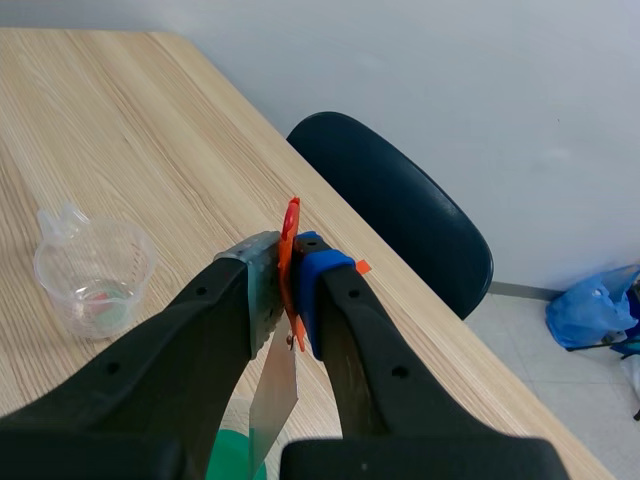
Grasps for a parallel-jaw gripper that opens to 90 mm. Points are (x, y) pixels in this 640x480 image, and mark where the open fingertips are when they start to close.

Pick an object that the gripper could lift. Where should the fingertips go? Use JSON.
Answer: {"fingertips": [[20, 257], [91, 266]]}

